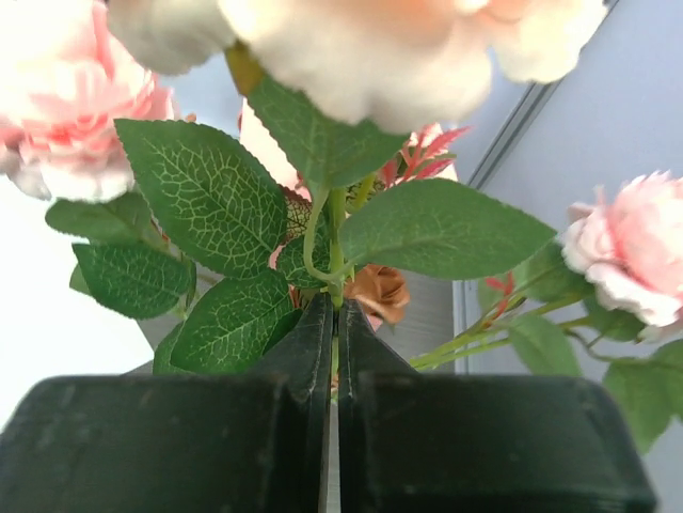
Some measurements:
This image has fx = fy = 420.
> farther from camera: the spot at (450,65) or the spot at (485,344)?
spot at (485,344)
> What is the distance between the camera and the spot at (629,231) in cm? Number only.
15.6
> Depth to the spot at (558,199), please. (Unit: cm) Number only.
60.1
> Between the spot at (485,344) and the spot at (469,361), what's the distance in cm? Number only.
47.1
